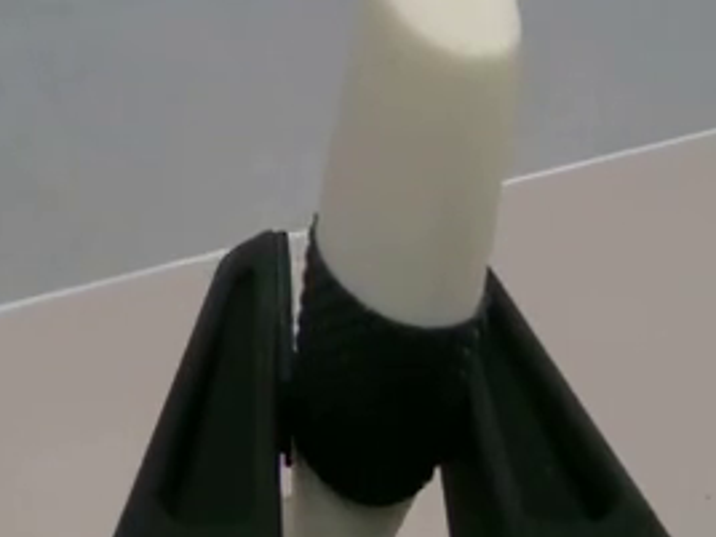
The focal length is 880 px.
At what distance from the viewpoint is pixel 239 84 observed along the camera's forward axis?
0.519m

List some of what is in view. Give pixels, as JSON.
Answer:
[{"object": "cream-white utensil handle", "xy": [415, 68]}]

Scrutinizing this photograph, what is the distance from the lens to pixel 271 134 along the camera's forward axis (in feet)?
1.799

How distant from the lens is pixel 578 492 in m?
0.083

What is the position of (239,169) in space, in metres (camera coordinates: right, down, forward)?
(-0.076, -0.061, 0.553)

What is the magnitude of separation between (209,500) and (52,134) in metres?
0.452

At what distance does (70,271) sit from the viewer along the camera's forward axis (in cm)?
54.6

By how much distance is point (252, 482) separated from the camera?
79 mm

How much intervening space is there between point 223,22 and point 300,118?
0.082m

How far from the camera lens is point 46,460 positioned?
441mm

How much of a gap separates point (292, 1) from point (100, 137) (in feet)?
0.440

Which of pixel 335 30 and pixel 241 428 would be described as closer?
pixel 241 428

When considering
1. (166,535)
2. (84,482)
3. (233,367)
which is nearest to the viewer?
(166,535)

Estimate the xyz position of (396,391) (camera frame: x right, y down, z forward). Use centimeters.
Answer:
(0.4, 1.3, 9.3)

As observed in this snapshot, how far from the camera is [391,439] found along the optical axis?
9.5 centimetres

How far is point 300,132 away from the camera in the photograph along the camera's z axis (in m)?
0.555

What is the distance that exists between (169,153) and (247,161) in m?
0.051
